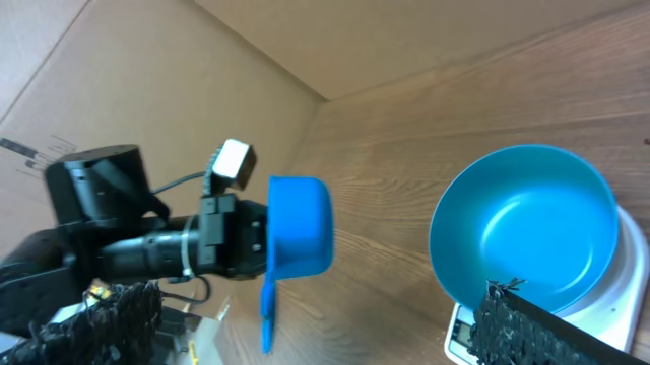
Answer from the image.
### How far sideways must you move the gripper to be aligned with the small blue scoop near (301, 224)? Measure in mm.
Left: 16 millimeters

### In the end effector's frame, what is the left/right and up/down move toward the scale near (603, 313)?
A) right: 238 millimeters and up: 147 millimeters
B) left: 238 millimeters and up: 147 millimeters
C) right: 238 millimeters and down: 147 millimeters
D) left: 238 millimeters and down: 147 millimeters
C

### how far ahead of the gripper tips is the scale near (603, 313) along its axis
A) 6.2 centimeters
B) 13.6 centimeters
B

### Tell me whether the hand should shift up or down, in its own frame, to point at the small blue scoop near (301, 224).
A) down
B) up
A

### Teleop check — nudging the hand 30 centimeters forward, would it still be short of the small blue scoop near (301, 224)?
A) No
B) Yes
A

